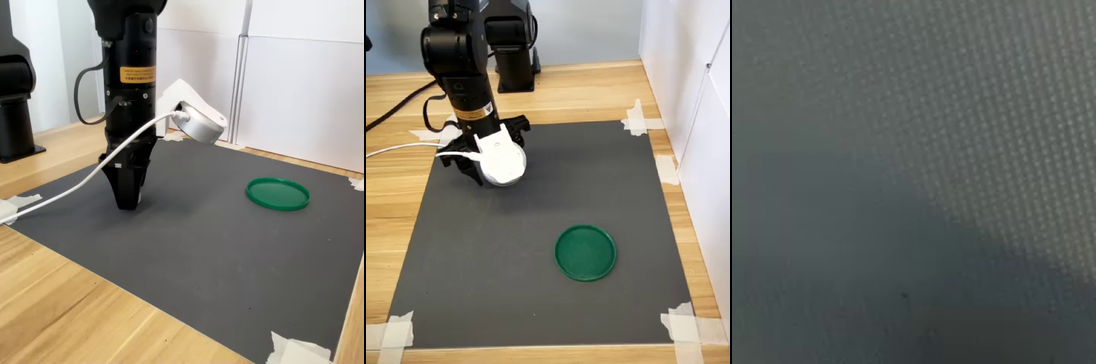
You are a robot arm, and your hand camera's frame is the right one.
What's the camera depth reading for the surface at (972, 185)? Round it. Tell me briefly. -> The depth is 12 centimetres.
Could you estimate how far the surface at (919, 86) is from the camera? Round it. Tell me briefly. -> About 11 centimetres from the camera.
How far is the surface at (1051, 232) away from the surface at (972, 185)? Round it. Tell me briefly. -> Somewhere around 1 centimetre.
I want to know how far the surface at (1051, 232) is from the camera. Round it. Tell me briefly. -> It's about 12 centimetres away.
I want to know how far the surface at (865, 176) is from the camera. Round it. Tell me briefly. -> Roughly 12 centimetres.
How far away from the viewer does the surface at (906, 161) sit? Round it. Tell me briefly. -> I'd say 12 centimetres.
